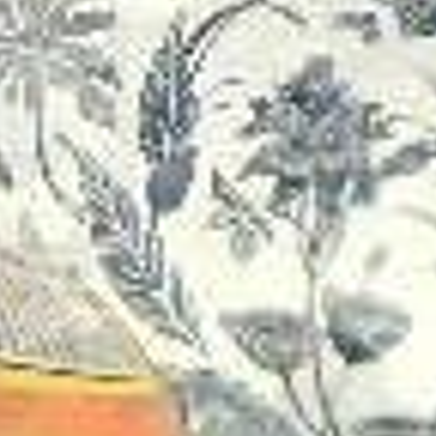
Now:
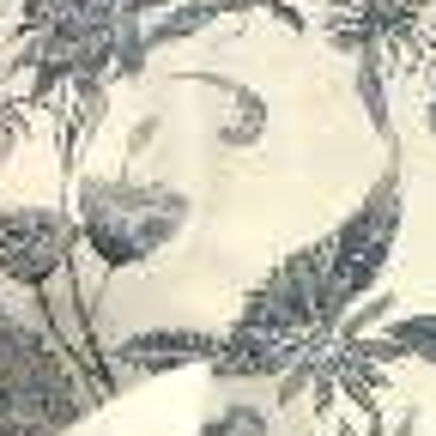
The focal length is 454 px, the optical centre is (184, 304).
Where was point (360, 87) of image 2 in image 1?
out of view
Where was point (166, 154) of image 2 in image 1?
[396, 278]
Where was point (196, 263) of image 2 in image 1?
[413, 365]
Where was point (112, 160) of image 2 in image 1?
[351, 277]
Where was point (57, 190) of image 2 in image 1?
[302, 296]
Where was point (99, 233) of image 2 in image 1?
[341, 337]
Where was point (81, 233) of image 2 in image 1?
[324, 335]
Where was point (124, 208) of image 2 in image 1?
[361, 319]
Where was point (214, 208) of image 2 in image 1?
[428, 325]
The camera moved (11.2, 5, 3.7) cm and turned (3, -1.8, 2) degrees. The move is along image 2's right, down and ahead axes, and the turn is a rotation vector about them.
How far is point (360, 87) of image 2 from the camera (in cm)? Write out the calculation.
Match in image 1: out of view, so can't triangulate
Estimated depth ~ 14.8 cm
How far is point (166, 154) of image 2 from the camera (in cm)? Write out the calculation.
Match in image 1: (396, 278)
Lens distortion: too large to triangulate
Estimated depth ~ 16.2 cm
